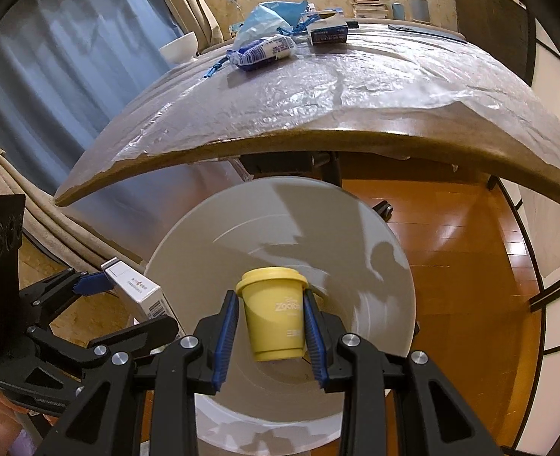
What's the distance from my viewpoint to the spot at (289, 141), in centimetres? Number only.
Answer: 12.3
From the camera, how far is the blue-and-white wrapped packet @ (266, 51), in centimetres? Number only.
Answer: 18.7
